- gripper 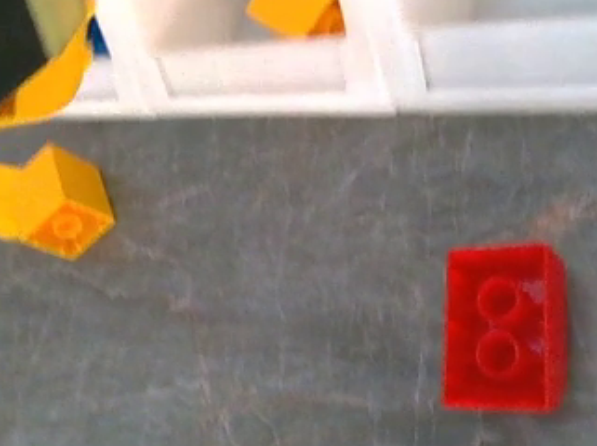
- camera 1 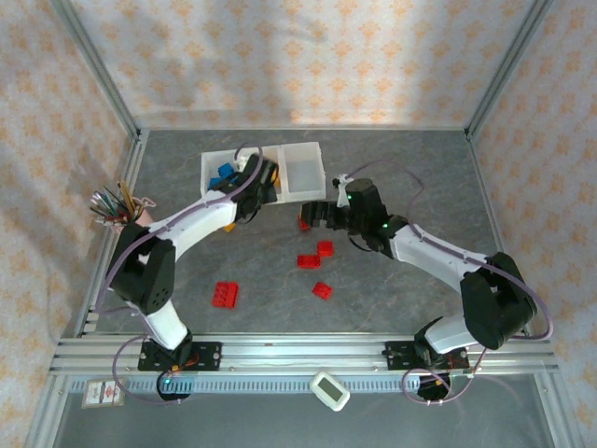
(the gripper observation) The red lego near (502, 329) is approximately 4 centimetres in width.
